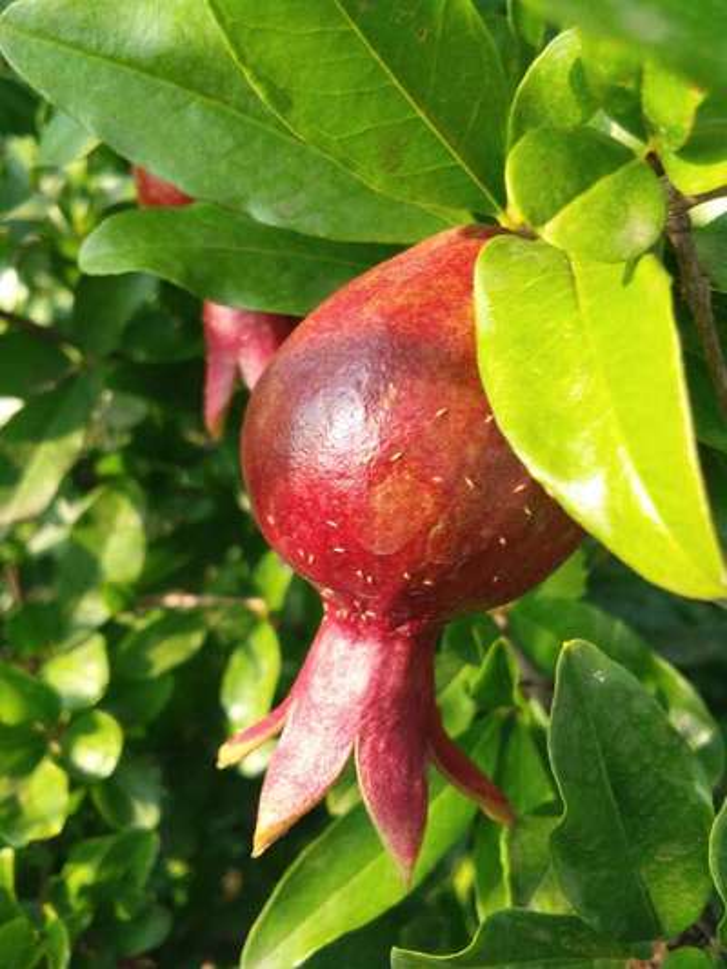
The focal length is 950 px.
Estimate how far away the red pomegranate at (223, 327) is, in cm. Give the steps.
Edges: (138, 168), (217, 437)
True size ~ 5.0 cm
Apparent size = sqrt((217 - 138)**2 + (437 - 168)**2) = 280 px
Depth = focal length * true size / apparent size = 950 * 5.0 / 280 = 17.0 cm
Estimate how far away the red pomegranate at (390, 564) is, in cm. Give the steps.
Edges: (447, 230), (406, 873)
True size ~ 7.6 cm
Apparent size = sqrt((447 - 406)**2 + (873 - 230)**2) = 644 px
Depth = focal length * true size / apparent size = 950 * 7.6 / 644 = 11.2 cm
